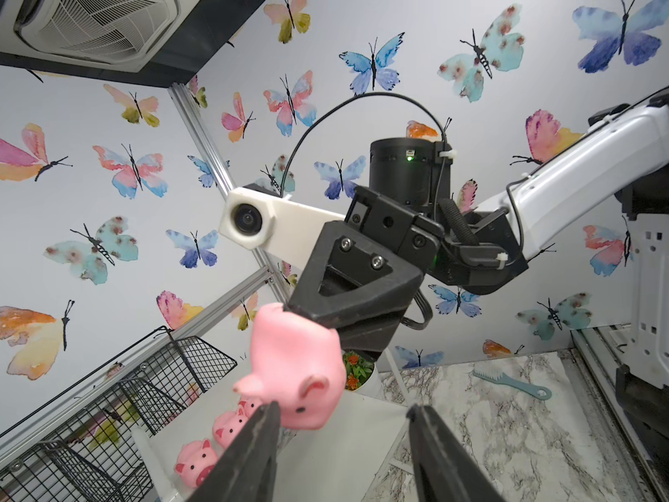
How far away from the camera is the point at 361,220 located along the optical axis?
0.173 m

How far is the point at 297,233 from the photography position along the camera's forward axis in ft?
0.613

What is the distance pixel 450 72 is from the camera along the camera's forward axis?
0.560 meters

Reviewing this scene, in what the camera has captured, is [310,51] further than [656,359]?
Yes

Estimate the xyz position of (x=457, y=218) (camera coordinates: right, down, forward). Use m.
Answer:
(0.101, -0.024, 0.228)

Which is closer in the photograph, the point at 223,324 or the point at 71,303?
the point at 71,303

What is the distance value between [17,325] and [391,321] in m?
0.602

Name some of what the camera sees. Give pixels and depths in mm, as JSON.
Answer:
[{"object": "held pig", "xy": [296, 375], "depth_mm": 90}]

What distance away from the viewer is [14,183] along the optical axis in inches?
19.05

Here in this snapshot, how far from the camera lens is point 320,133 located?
2.315ft

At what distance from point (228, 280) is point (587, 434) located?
811 millimetres

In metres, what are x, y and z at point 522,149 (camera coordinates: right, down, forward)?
(0.379, -0.190, 0.560)

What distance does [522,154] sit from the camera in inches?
22.12

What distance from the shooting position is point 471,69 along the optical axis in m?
0.545

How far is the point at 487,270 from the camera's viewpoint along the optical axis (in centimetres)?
22.1

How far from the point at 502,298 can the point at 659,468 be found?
36.4cm

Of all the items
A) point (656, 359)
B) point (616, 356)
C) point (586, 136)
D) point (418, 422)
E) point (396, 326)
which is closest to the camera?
point (418, 422)

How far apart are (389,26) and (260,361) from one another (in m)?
0.677
